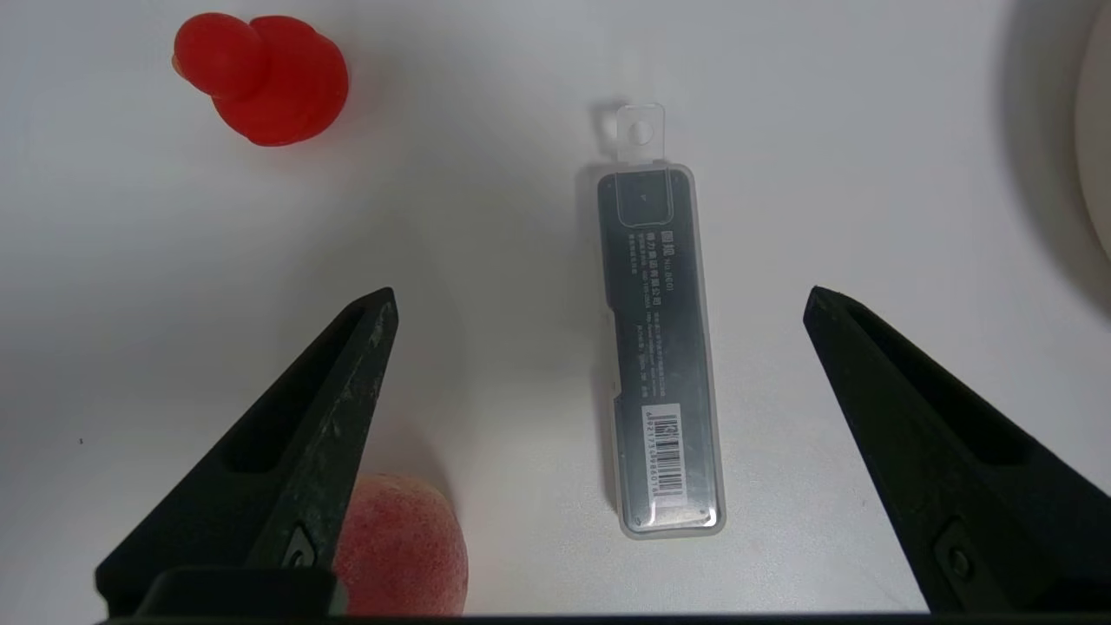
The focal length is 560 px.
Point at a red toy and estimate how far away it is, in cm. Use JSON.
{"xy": [260, 78], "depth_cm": 19.1}
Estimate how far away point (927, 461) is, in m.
0.081
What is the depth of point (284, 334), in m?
0.217
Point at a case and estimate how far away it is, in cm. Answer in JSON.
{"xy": [660, 348], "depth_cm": 19.6}
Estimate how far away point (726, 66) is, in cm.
21.8
